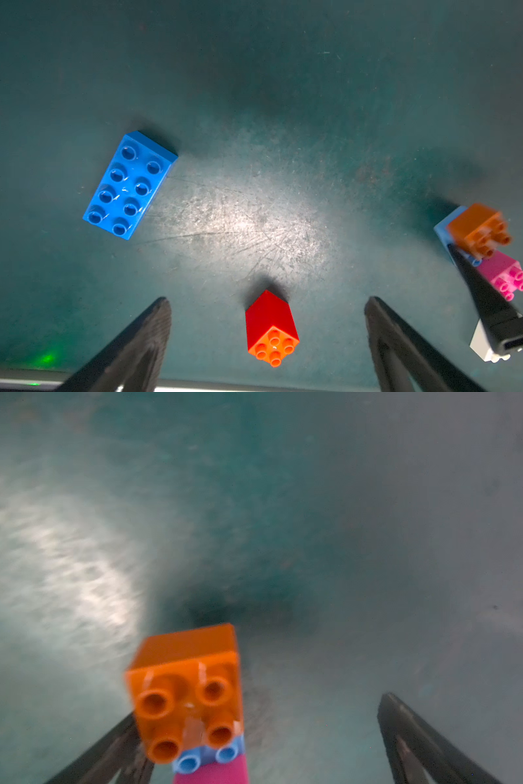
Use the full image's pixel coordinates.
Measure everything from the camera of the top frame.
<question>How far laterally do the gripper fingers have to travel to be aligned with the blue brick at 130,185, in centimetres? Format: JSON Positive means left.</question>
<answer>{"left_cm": 8.9}</answer>
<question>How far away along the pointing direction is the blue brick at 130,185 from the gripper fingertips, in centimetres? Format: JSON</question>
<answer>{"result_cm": 6.7}</answer>
